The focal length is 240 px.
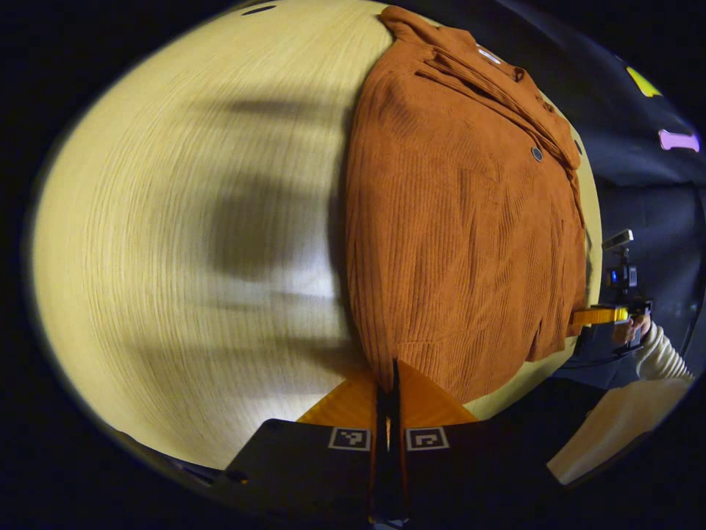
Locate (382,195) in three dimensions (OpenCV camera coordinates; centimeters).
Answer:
(1.5, -4.4, 12.5)

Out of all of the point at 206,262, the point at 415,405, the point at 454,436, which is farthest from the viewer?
the point at 206,262

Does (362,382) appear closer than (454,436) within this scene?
No

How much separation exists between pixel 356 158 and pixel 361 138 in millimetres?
16

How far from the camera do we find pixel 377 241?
12.3 centimetres

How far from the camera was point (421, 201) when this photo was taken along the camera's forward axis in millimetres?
134

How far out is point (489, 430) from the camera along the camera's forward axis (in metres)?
0.05

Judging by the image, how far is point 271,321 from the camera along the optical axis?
12.2 cm

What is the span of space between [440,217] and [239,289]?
12.9cm

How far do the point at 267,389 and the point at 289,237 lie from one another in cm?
10.5

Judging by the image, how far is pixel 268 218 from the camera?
11.8 centimetres

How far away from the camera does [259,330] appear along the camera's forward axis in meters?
0.12

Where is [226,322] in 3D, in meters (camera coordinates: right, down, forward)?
(-0.071, 0.034, 0.113)

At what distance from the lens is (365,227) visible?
0.12 m

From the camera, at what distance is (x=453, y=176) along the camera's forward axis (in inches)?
5.60

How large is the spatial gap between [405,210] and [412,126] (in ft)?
0.23

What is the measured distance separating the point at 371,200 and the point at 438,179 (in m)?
0.05

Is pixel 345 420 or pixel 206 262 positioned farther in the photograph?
pixel 206 262

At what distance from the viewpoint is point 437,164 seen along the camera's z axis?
137 millimetres

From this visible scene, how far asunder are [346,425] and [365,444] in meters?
0.02

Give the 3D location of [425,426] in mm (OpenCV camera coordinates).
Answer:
(23, 67, 63)

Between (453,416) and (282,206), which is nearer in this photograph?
(453,416)

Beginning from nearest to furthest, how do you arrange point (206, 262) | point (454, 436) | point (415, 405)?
point (454, 436) < point (415, 405) < point (206, 262)
